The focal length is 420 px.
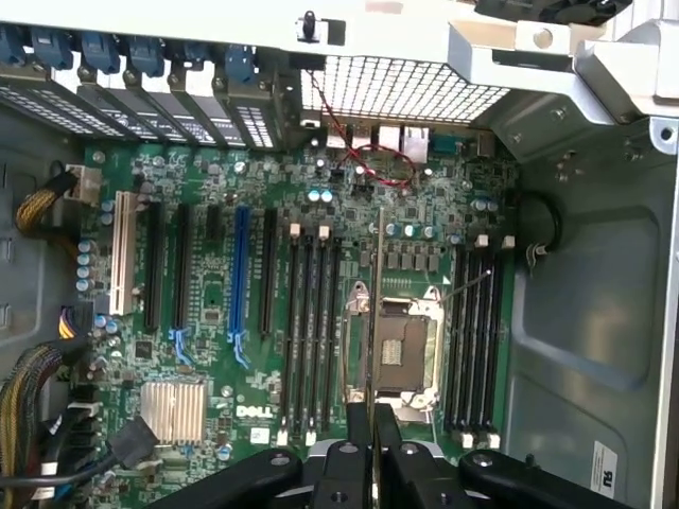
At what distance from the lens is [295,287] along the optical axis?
30.7cm

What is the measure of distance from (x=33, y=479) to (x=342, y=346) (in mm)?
198

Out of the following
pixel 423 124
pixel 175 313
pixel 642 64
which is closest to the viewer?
pixel 642 64

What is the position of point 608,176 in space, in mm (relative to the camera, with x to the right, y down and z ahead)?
(145, -45, 222)

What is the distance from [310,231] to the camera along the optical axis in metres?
0.293

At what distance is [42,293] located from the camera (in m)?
0.272

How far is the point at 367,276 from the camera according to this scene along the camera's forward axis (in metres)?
0.315

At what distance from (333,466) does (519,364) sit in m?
0.259

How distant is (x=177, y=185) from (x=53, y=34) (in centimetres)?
13.5

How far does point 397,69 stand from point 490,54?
0.041 meters

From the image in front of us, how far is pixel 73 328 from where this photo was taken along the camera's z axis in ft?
0.873

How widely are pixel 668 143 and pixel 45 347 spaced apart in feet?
1.052

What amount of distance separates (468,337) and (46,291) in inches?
11.73

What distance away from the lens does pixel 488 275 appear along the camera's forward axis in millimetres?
315

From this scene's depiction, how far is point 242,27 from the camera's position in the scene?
155 millimetres

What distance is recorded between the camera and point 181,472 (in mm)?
308

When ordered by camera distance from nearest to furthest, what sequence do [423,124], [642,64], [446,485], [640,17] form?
[446,485] < [642,64] < [423,124] < [640,17]

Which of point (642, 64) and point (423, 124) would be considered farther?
point (423, 124)

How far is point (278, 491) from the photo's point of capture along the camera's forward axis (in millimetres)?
88

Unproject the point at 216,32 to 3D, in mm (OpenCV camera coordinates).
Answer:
(-46, -85, 155)

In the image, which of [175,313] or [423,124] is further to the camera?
[175,313]

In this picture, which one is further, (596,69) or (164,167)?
(164,167)

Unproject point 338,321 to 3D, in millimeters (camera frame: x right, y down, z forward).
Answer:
(0, 47, 313)
